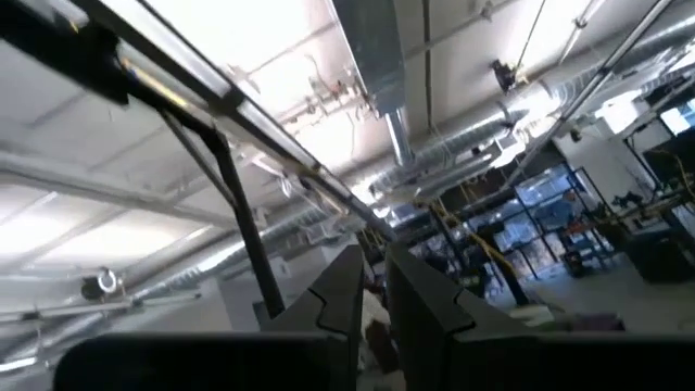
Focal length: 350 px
Less than 3 m between the lens and the surface at (267,201)?
[1] No [2] Yes
1

How far back from the lens is the surface at (621,151)?
[1] 2.73 m [2] 15.47 m [3] 8.68 m [4] 4.87 m
4

Based on this photo, what's the distance between the surface at (649,264) and the surface at (560,252)?
[1] 0.98 m [2] 0.57 m
1

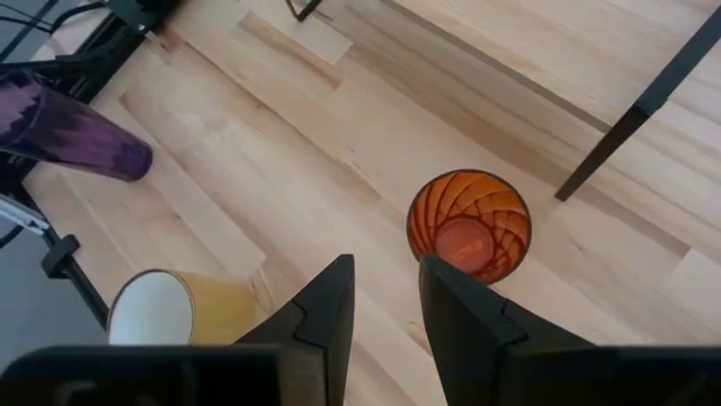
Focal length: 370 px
Less than 1.4 m between the lens and the surface at (32,59)?
[1] No [2] Yes
2

How far back from the lens is the surface at (282,35)?
[1] 0.88 m [2] 2.56 m [3] 1.50 m [4] 0.51 m
4

Based on this photo, what's the distance between the surface at (536,165) and the surface at (32,59)?
[1] 0.85 m [2] 1.73 m
1

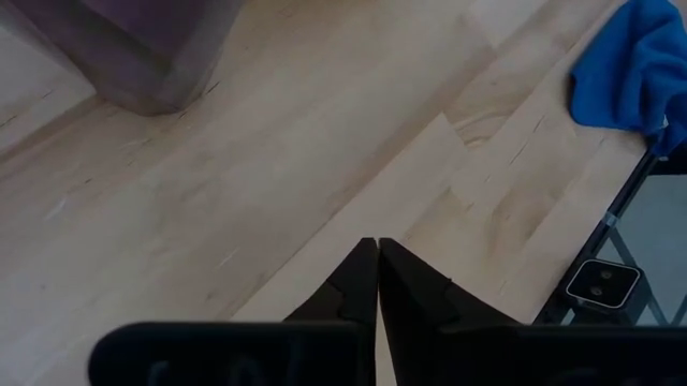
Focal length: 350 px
Less than 0.42 m between the lens and the surface at (423,143)?
[1] Yes [2] No
1

How far back from the lens is the surface at (400,210)?
[1] 0.25 m [2] 0.41 m [3] 0.16 m
1

Based on this photo, what's the distance between the surface at (423,143) and the surface at (668,172)?
[1] 1.51 m [2] 0.71 m [3] 0.33 m
3

